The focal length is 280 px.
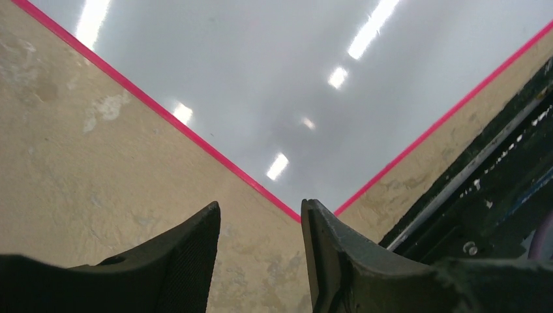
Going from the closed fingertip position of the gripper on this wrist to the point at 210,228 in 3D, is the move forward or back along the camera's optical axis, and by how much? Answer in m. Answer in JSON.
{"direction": "back", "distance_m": 0.021}

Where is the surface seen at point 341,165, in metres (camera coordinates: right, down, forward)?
(0.049, 0.006, 0.228)

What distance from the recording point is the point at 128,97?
18.0 centimetres

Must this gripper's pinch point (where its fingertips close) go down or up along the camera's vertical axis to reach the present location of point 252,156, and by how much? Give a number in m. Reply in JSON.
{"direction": "up", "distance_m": 0.026}

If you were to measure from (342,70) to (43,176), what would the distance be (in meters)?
0.221

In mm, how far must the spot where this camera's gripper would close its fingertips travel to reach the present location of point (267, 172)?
73

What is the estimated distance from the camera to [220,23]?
0.171 metres

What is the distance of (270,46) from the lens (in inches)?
7.12

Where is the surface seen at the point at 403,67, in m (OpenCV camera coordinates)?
(0.089, -0.066, 0.202)

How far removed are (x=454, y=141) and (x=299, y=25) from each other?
0.544 ft

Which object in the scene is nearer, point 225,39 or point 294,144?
point 225,39

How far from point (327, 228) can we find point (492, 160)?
23.0 centimetres

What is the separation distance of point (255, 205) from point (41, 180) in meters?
0.153

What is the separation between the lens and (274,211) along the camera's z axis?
237 millimetres

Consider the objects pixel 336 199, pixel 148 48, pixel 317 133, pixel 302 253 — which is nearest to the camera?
pixel 148 48

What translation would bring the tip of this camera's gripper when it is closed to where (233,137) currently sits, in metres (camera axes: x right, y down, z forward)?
(-0.027, -0.039, 0.055)

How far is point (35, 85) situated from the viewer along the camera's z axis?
169mm

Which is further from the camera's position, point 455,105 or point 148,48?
point 455,105

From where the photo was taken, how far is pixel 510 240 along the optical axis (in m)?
0.296

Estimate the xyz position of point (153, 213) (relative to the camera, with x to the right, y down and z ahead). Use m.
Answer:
(-0.100, 0.043, 0.219)

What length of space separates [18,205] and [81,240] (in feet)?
0.158

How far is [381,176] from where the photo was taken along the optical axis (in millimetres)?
239

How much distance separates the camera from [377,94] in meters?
0.207

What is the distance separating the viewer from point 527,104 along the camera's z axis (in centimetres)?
23.6

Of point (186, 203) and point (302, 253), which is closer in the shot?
point (186, 203)

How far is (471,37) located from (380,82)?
73 mm

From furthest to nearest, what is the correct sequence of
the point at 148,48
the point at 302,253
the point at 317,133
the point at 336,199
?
the point at 302,253, the point at 336,199, the point at 317,133, the point at 148,48
